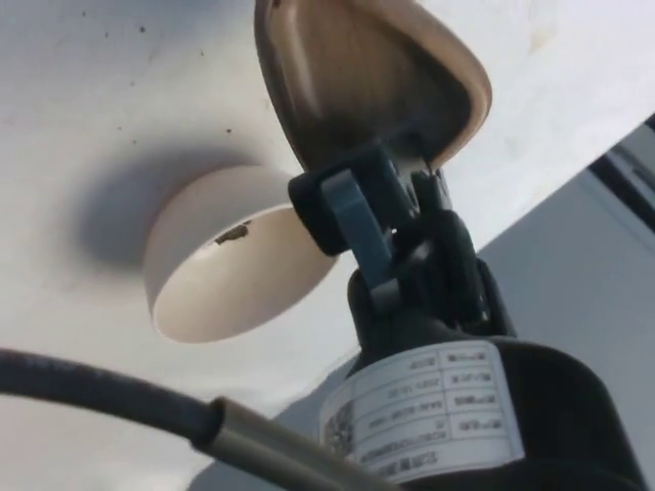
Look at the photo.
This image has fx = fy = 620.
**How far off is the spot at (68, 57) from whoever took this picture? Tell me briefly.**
The camera is 250 mm from the spot at (68, 57).

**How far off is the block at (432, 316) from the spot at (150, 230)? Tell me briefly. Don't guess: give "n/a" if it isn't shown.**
n/a

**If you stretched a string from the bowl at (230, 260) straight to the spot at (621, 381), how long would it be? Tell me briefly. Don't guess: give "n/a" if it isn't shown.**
Roughly 863 mm in a straight line.

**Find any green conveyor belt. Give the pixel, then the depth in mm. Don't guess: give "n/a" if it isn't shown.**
n/a

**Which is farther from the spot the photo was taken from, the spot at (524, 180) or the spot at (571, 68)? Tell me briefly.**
The spot at (524, 180) is further away.

